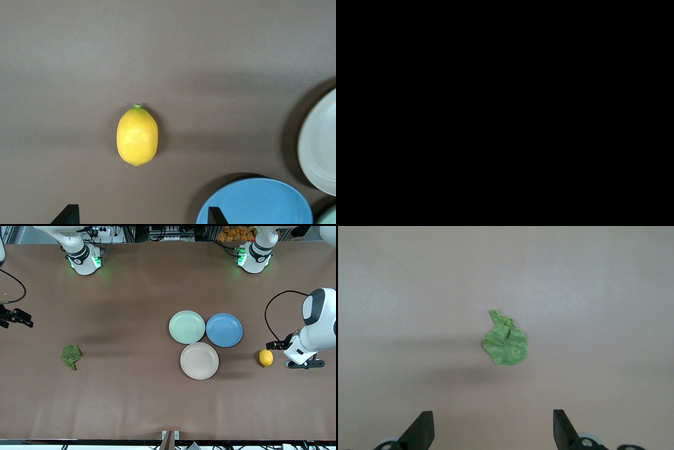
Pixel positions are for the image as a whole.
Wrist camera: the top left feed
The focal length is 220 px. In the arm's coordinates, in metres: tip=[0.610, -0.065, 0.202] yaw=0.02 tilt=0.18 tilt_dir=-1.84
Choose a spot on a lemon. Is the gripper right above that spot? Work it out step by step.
Lemon: pixel (137, 137)
Going straight down, the gripper lands at: (156, 148)
Error right in the picture ≈ -0.025 m
Error up in the picture ≈ 0.021 m
Picture right, in the arm's axes = (cos(yaw), sin(yaw)) = (cos(0.02), sin(0.02)) = (1.000, 0.020)
Picture up, in the arm's axes = (-sin(yaw), cos(yaw)) = (-0.020, 1.000)
Move = error right × picture right + error up × picture up = -0.025 × (1.000, 0.020) + 0.021 × (-0.020, 1.000) = (-0.025, 0.021) m
Goal = tip + move = (0.610, -0.065) + (-0.025, 0.021) = (0.585, -0.044) m
Length of the move = √((-0.025)² + 0.021²) = 0.033 m
Lined up (within 0.02 m)? 0.033 ≥ 0.02, so no
